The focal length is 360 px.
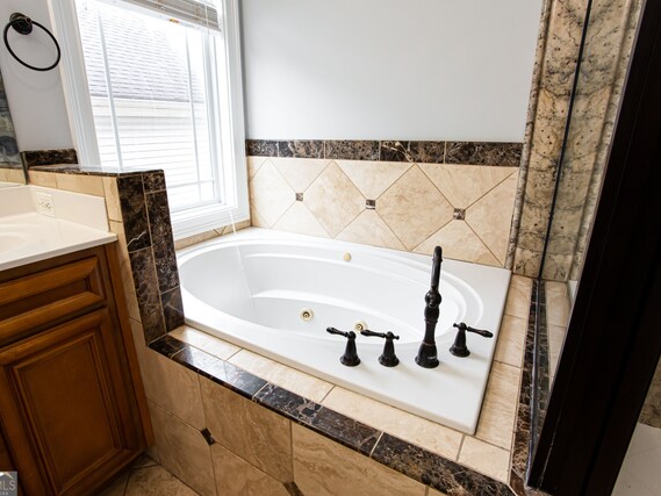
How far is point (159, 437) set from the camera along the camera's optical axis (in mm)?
1330

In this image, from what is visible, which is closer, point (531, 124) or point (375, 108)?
point (531, 124)

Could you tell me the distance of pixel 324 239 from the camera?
85.4 inches

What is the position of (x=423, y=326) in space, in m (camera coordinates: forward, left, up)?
(1.71, -0.44, -0.37)

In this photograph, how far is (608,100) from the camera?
0.99 metres

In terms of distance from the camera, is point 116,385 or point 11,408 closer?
point 11,408

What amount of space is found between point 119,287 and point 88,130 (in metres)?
0.83

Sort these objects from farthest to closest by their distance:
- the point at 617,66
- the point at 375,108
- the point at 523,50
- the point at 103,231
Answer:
the point at 375,108 → the point at 523,50 → the point at 103,231 → the point at 617,66

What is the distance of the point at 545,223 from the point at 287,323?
1.38 meters

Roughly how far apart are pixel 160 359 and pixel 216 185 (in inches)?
54.8

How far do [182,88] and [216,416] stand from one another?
1.77 metres

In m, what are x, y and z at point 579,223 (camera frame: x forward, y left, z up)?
(1.15, -0.77, 0.08)

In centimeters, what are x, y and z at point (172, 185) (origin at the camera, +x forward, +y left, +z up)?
(205, 93, 37)

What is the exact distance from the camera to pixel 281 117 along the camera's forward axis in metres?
2.15

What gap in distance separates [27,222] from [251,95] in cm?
142

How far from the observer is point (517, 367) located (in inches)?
41.7

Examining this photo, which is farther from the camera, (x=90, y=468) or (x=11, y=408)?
(x=90, y=468)

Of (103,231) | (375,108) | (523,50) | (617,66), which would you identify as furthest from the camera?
(375,108)

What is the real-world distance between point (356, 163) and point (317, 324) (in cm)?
92

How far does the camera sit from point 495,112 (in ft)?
5.27

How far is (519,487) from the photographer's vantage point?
2.33 ft

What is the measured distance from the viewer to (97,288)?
1.12 meters

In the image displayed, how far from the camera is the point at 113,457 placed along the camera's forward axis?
1.24 m
